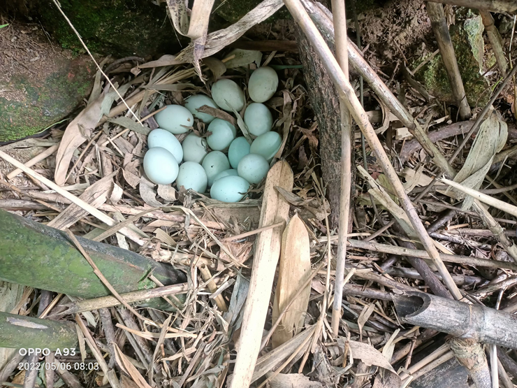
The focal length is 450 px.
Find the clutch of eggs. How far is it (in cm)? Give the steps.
Pixel: (220, 141)
Opposite edges: (151, 180), (277, 85)
Size in pixels = sqrt((277 - 151)**2 + (180 - 85)**2) = 158 px
Physical size ~ 23.6 cm
Depth = focal length * physical size / size in pixels = 450 * 23.6 / 158 = 67.2 cm
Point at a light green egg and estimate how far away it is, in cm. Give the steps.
Pixel: (229, 189)
Opposite edges: (210, 192), (249, 185)
Size in pixels = sqrt((249 - 210)**2 + (192 - 185)**2) = 40 px
Physical size ~ 5.5 cm
Depth = focal length * physical size / size in pixels = 450 * 5.5 / 40 = 61.9 cm
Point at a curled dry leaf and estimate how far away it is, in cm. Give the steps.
Pixel: (82, 131)
Opposite edges: (54, 180), (126, 84)
Size in pixels = sqrt((126 - 54)**2 + (180 - 84)**2) = 120 px
Physical size ~ 17.0 cm
Depth = focal length * physical size / size in pixels = 450 * 17.0 / 120 = 63.8 cm
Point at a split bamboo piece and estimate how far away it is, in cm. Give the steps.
Pixel: (291, 282)
Opposite edges: (284, 342), (297, 214)
Size in pixels = sqrt((297 - 284)**2 + (342 - 214)**2) = 129 px
Physical size ~ 15.2 cm
Depth = focal length * physical size / size in pixels = 450 * 15.2 / 129 = 53.0 cm
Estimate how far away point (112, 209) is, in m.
0.572
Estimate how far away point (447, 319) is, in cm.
45.1
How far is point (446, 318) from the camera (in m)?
0.450
